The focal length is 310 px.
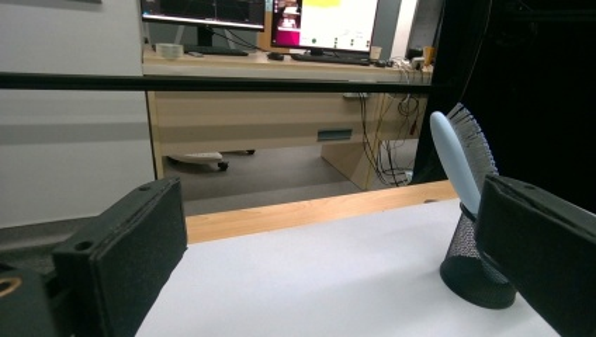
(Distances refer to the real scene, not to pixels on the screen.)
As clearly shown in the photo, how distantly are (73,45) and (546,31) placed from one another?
5.934 feet

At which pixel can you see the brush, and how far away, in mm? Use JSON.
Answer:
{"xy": [461, 150], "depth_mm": 280}

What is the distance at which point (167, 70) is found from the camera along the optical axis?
1.177 m

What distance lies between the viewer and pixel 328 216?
51.2cm

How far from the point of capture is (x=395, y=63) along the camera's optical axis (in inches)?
70.52

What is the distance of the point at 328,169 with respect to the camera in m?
2.155

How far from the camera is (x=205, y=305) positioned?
1.016ft

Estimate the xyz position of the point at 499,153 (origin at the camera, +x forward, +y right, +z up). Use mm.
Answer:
(1471, 977, 72)

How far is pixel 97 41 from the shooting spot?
108.4 centimetres

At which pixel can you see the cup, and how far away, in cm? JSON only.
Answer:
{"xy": [473, 267], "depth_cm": 33.4}

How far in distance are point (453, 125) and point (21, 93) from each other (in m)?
1.375

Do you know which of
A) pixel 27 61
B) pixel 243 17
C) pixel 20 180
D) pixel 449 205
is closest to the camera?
pixel 449 205

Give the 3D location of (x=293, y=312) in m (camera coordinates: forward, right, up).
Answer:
(0.311, -0.006, -0.147)

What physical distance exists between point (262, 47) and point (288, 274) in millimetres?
1642

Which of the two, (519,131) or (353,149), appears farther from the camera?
(353,149)

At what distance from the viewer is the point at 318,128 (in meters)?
1.619

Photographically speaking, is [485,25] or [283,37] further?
[283,37]

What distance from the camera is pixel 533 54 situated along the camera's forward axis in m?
1.289

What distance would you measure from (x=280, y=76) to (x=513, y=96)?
107.3 centimetres
